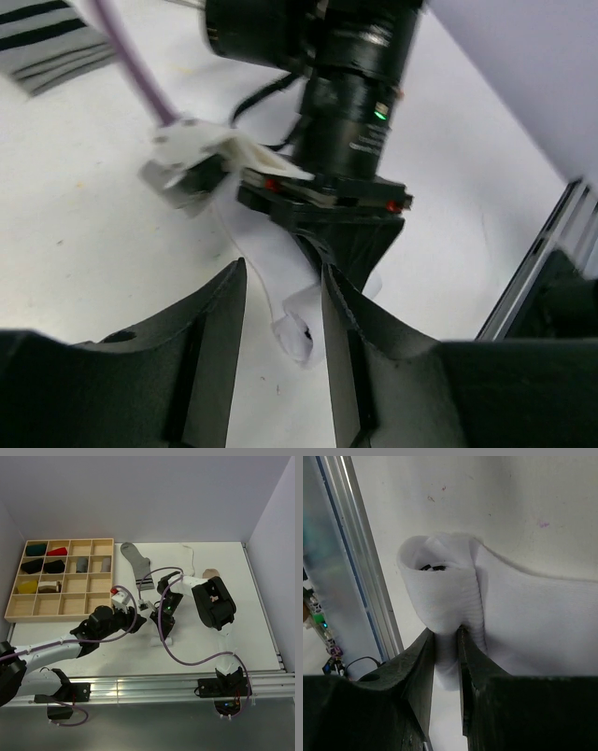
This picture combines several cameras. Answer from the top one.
how far away is the sock roll at (299, 331) from the camera in this shot
Answer: 29.0cm.
Which of the spot at pixel (308, 55) and the spot at pixel (134, 164) is at the greater distance from the camera?
Answer: The spot at pixel (134, 164).
How far does the spot at pixel (154, 61) lie from the point of view of this shot?
Answer: 31.7cm.
